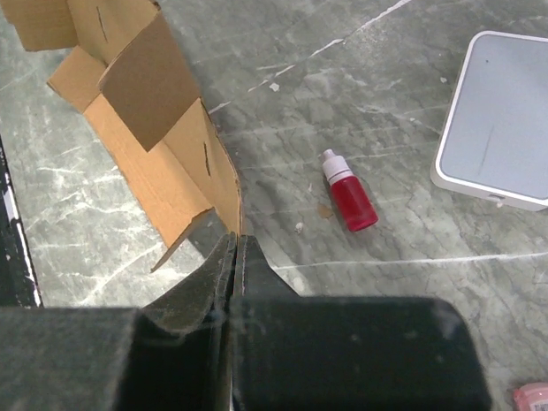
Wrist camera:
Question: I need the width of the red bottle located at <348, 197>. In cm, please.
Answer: About 2.1 cm.

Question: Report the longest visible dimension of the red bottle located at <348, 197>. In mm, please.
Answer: About 59 mm.

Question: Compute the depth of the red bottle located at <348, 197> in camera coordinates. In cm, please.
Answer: About 25.3 cm.

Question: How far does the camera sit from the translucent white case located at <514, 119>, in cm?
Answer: About 23.1 cm.

